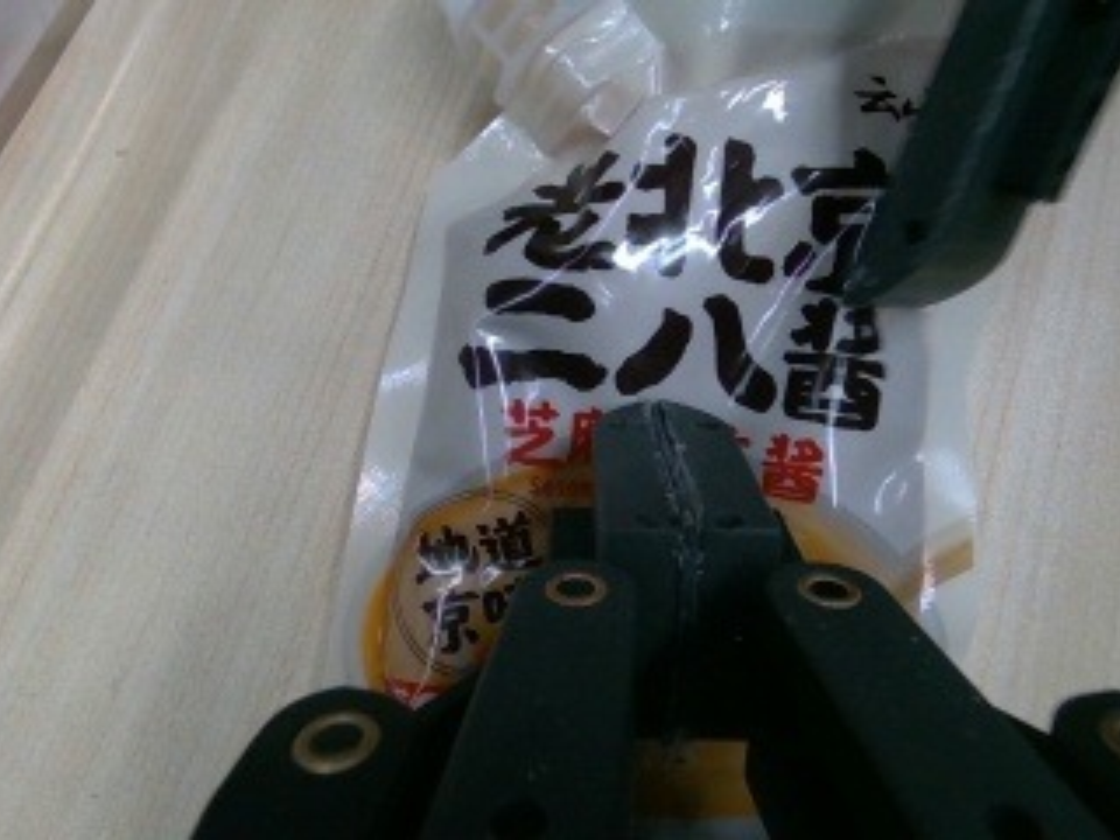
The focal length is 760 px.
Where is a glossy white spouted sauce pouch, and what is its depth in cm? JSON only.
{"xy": [645, 215], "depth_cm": 10.3}
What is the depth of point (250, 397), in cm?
11.6
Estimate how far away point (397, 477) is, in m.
0.109
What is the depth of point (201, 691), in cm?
10.4
